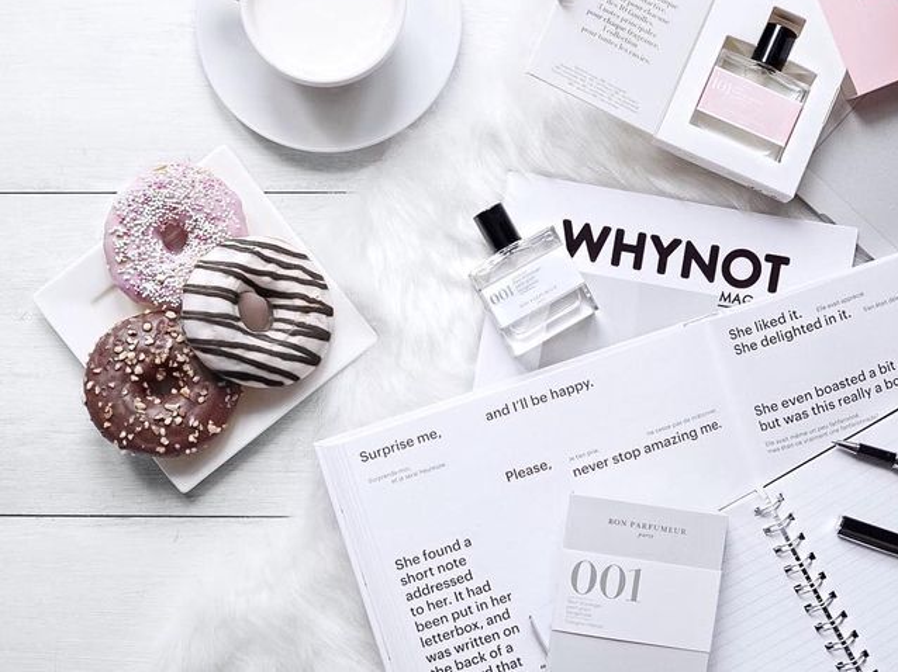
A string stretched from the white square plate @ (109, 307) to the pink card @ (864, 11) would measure 46.3 centimeters.
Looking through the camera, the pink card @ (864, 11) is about 90.5 centimeters away.
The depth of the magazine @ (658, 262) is 93.9 centimeters.
